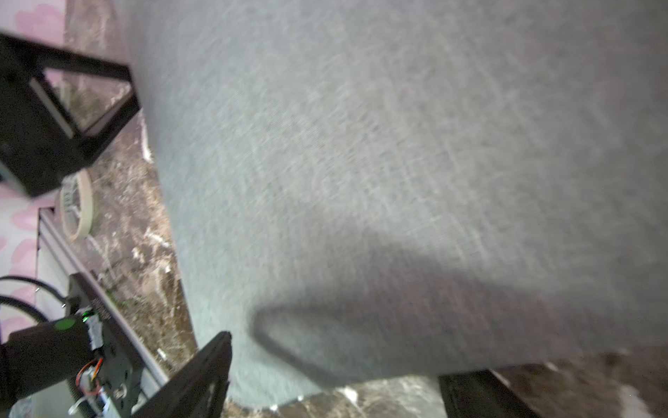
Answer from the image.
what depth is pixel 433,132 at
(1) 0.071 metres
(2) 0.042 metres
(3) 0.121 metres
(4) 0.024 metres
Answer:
(1) 0.071 metres
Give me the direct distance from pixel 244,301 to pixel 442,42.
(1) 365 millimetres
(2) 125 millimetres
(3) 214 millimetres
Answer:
(2) 125 millimetres
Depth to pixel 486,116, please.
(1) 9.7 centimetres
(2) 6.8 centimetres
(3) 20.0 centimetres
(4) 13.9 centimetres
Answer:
(2) 6.8 centimetres
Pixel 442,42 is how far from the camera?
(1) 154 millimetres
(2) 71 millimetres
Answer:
(2) 71 millimetres
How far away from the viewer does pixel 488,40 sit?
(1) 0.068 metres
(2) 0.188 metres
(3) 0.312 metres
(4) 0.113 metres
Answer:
(1) 0.068 metres
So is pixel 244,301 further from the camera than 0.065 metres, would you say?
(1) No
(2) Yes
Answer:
(2) Yes
